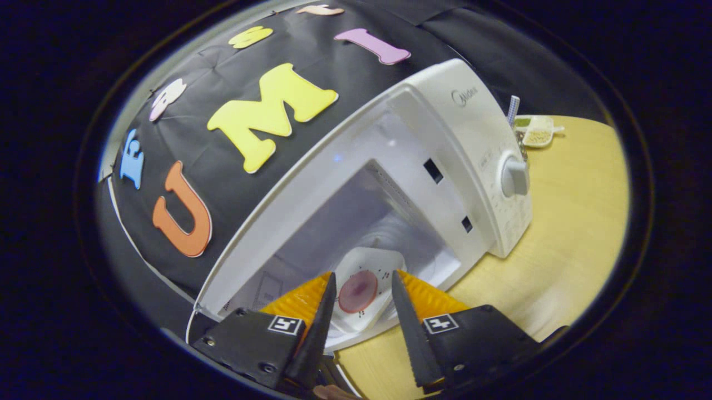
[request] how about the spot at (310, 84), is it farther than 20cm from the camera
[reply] yes
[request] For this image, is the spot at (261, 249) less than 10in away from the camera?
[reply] yes
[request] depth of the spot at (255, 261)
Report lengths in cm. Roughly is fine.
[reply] 11cm
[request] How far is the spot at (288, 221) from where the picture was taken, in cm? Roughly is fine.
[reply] 11cm
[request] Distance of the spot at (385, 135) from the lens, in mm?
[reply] 115mm
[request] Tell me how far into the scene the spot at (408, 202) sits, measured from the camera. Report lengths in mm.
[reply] 149mm
